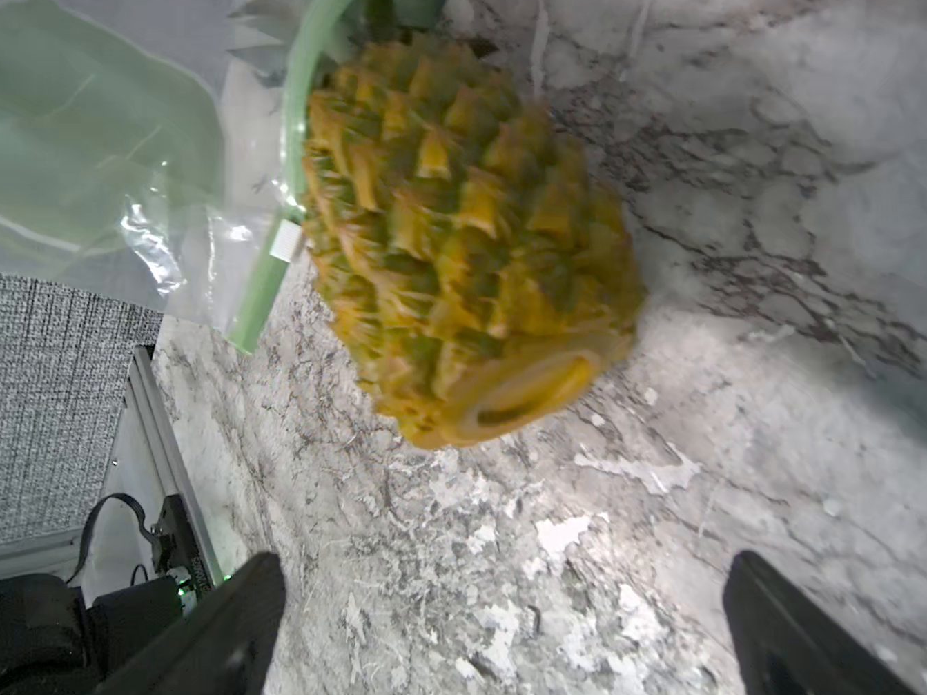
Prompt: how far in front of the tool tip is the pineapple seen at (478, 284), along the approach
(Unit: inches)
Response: Roughly 1.8 inches.

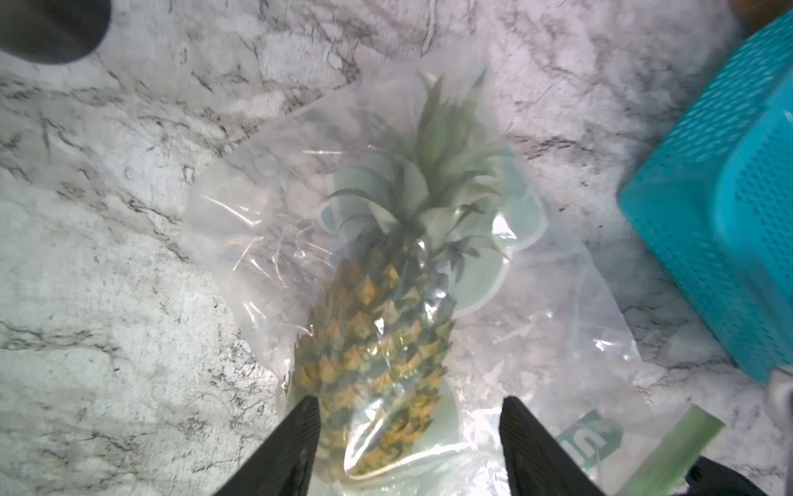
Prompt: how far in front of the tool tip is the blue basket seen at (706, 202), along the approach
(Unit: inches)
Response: Roughly 3.8 inches.

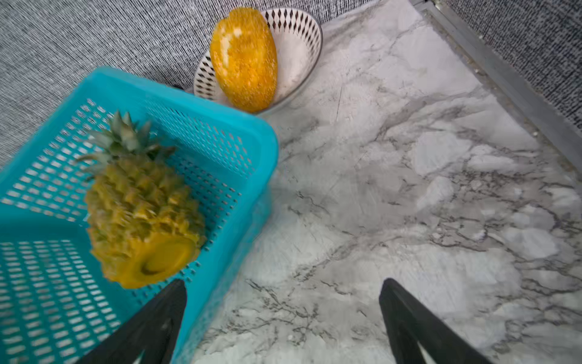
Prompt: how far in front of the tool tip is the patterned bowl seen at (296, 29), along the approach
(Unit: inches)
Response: Roughly 12.3 inches.

